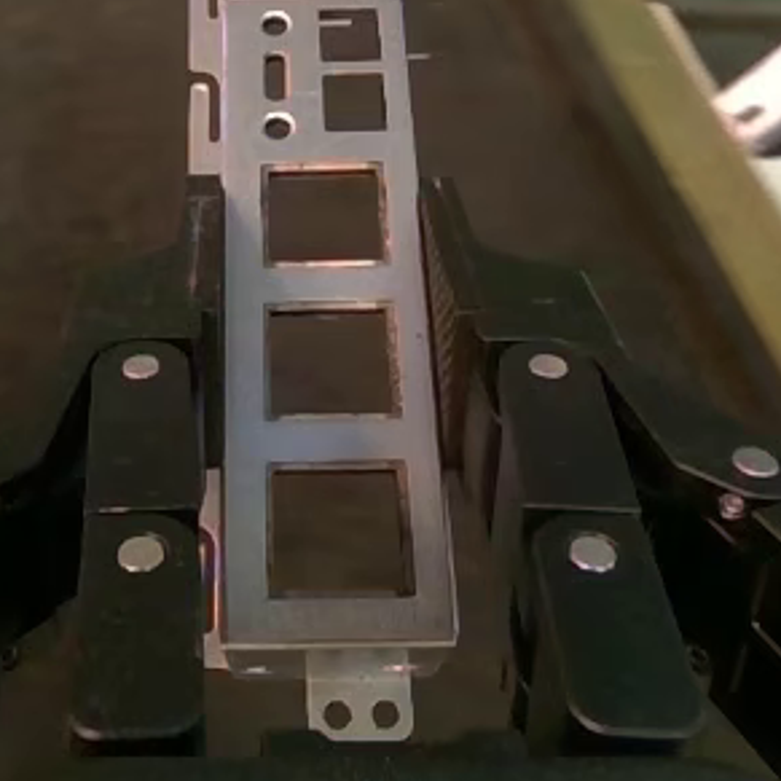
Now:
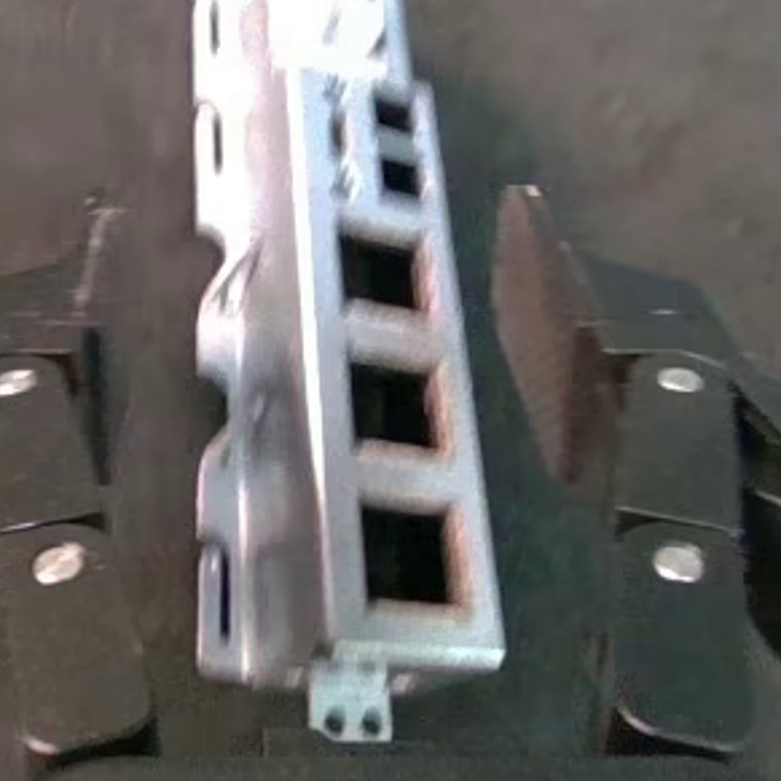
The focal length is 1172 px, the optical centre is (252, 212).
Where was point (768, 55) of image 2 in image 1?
hidden
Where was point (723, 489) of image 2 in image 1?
on the gripper
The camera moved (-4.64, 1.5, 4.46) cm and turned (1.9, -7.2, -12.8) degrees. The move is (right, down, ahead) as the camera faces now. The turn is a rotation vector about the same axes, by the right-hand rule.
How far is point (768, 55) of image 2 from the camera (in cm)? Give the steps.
In image 1: hidden, so can't triangulate
Depth by eye ≈ 29.1 cm
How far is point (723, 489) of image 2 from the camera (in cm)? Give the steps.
In image 1: it moves with the camera, so can't triangulate
Depth by eye ≈ 10.2 cm
